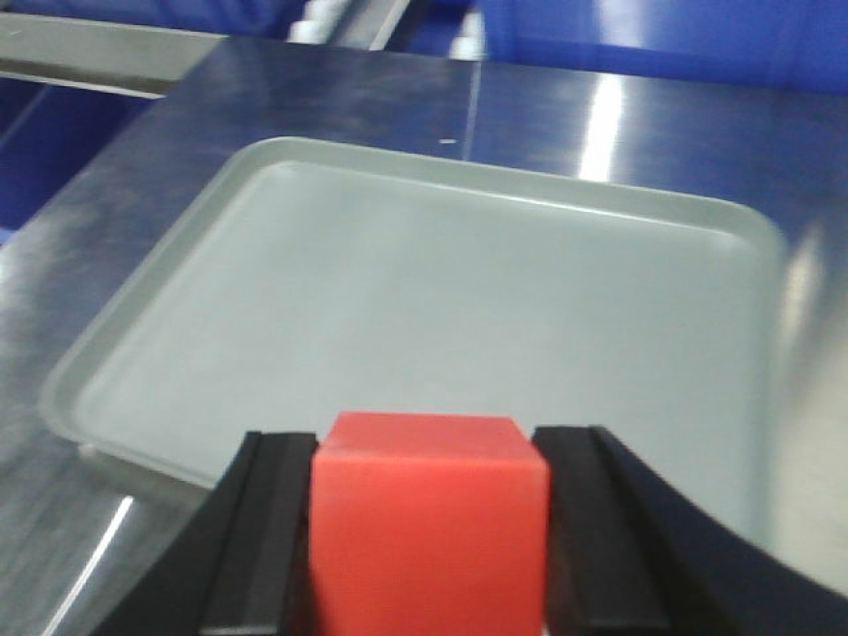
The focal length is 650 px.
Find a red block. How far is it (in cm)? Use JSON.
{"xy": [428, 516], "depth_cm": 9.1}
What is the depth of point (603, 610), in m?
0.077
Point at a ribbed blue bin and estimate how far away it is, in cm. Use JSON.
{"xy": [763, 43], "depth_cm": 44.4}
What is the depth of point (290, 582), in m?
0.081
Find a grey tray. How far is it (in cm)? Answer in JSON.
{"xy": [334, 277], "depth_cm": 37.6}
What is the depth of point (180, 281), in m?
0.393
